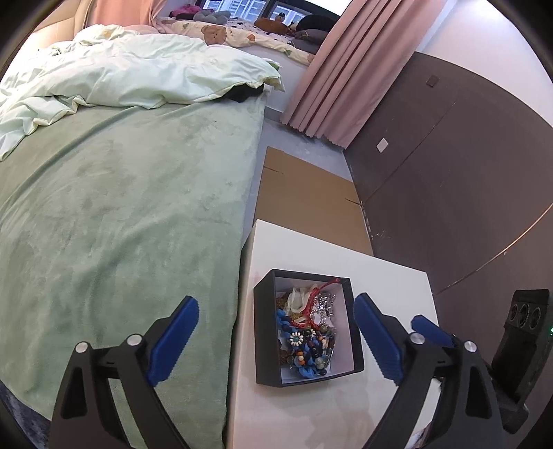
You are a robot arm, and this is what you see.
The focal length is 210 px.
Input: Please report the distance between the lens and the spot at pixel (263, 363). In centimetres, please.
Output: That's 18.6 cm.
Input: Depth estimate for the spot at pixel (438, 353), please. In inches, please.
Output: Its depth is about 2.3 in.
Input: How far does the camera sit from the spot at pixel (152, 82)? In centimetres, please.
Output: I'd estimate 34.8 cm.
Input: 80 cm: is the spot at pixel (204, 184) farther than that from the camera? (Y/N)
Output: N.
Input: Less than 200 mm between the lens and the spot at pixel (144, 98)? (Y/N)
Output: N.
